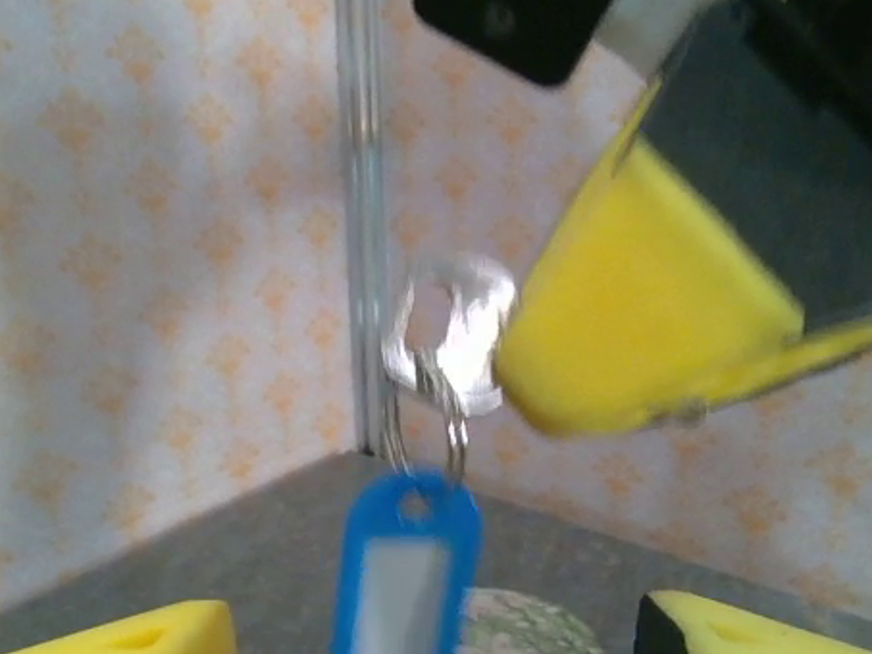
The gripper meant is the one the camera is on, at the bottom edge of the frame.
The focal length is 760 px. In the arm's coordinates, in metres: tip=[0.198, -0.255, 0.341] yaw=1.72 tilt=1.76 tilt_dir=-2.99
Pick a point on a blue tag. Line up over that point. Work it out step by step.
Blue tag: pixel (412, 543)
Going straight down, the gripper lands at: (431, 651)
Error right in the image ≈ -0.003 m
Error up in the image ≈ 0.009 m
Image right, in the arm's axes = (cos(yaw), sin(yaw)) = (cos(1.72), sin(1.72)) = (-0.149, 0.989)
Image up, in the arm's axes = (-sin(yaw), cos(yaw)) = (-0.989, -0.149)
Move = error right × image right + error up × image up = -0.003 × (-0.149, 0.989) + 0.009 × (-0.989, -0.149) = (-0.008, -0.004) m
Goal = tip + move = (0.198, -0.255) + (-0.008, -0.004) = (0.190, -0.259) m
Distance to move = √((-0.008)² + (-0.004)²) = 0.009 m
Lined up before the move (within 0.02 m)? 0.009 < 0.02, so yes
